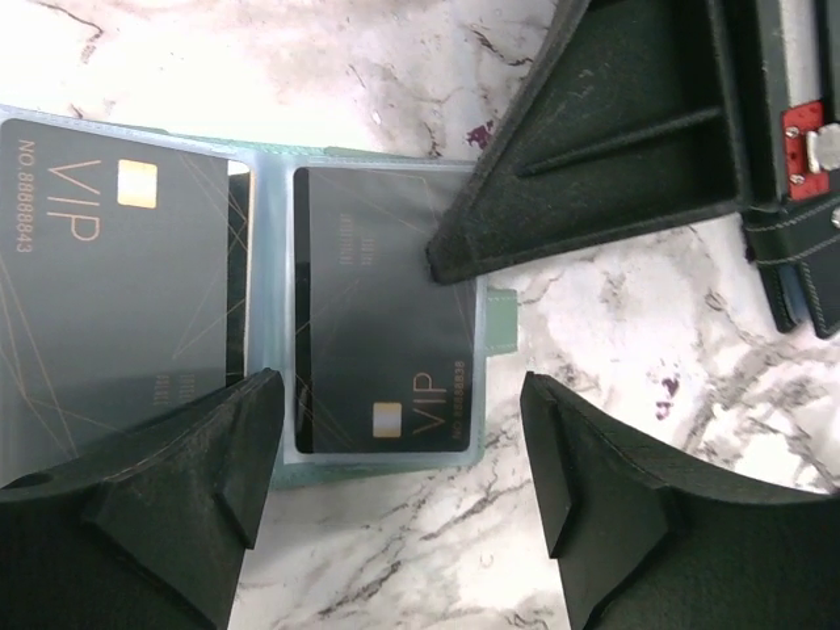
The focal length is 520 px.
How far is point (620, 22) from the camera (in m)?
0.122
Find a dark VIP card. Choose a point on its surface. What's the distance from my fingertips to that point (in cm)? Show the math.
Where the fingertips would meet: at (400, 386), depth ~ 14.9 cm
Dark VIP card: at (386, 335), depth ~ 15.6 cm
Forward = object depth - fingertip depth = 15.6 - 14.9 = 0.7 cm
Right of the fingertips ~ -0.5 cm
Down from the fingertips ~ -1.5 cm
Distance = sqrt(forward**2 + right**2 + down**2) = sqrt(0.7**2 + (-0.5)**2 + (-1.5)**2) = 1.7 cm
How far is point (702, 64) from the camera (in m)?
0.116
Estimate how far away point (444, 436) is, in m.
0.160
